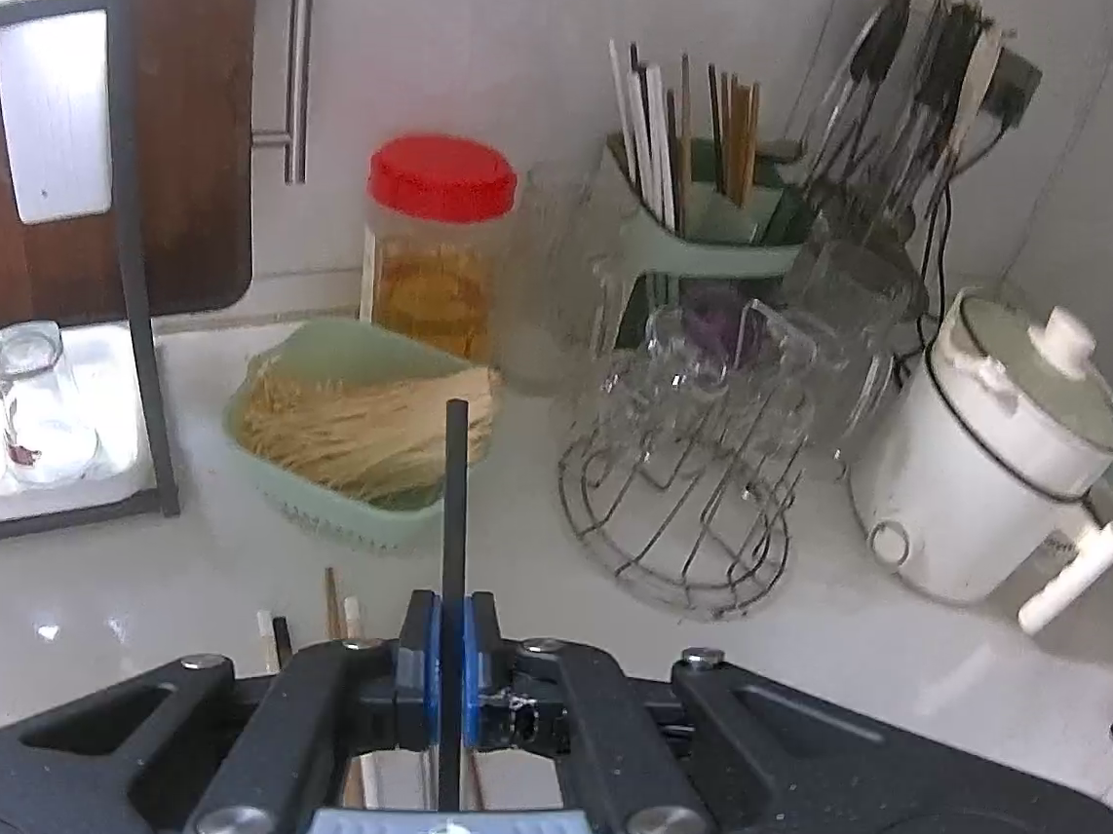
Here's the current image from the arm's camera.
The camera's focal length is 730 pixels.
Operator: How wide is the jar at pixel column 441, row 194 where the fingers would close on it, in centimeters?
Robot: 8.4
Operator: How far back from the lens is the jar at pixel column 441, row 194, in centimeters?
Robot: 40.6
